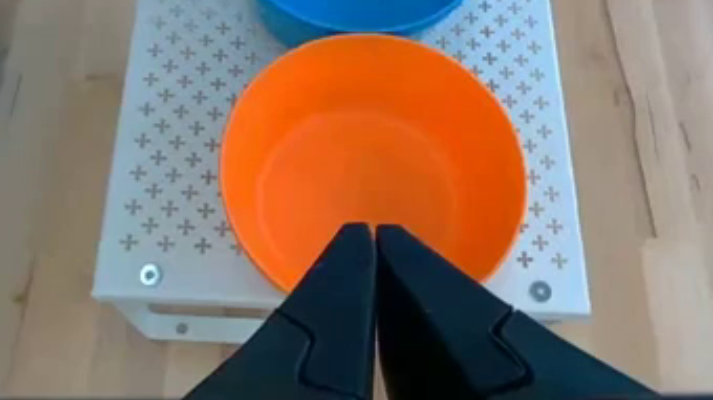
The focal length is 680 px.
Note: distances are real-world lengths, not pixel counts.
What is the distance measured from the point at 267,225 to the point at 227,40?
0.11 metres

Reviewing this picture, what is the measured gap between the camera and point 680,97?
0.52m

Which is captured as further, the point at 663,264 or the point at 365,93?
the point at 663,264

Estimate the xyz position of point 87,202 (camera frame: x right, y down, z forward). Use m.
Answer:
(-0.173, 0.001, 0.432)

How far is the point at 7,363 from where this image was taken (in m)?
0.40

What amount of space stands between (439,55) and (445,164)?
0.153ft

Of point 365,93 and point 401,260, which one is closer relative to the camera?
point 401,260

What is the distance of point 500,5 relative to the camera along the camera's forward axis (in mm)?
360

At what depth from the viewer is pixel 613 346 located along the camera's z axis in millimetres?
448

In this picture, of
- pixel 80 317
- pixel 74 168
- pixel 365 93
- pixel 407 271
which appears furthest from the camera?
pixel 74 168

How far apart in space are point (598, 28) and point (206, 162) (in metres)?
0.36

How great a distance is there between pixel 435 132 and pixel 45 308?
0.874 feet

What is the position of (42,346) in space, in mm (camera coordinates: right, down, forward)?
(-185, 86, 401)

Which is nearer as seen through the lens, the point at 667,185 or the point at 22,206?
the point at 22,206

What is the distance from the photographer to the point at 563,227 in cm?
32.3

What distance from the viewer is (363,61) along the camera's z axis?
28.0 cm

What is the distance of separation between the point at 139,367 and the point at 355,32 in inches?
9.68

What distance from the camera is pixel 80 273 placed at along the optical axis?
1.369ft

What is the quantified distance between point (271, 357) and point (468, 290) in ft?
0.09

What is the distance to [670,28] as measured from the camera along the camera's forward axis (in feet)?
1.76

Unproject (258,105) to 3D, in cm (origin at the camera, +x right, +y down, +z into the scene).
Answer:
(-3.9, -3.7, 26.6)

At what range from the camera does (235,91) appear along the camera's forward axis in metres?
0.33

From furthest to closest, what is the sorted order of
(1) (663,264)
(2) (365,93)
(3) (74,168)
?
(1) (663,264)
(3) (74,168)
(2) (365,93)
